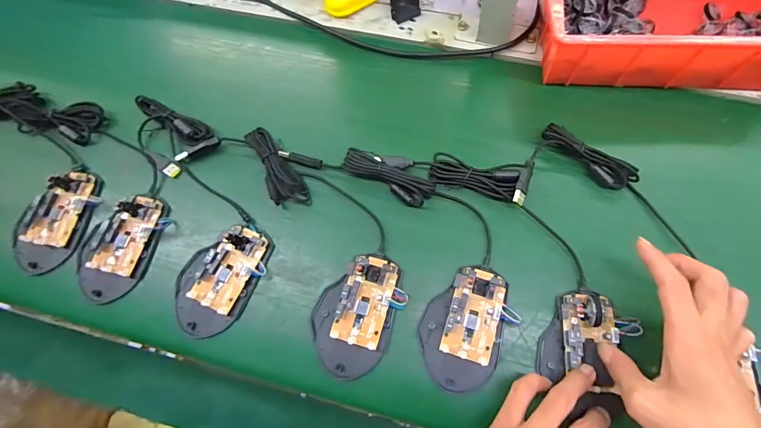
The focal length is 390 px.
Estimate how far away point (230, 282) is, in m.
0.37
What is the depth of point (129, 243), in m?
0.38
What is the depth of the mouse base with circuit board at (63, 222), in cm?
40.7
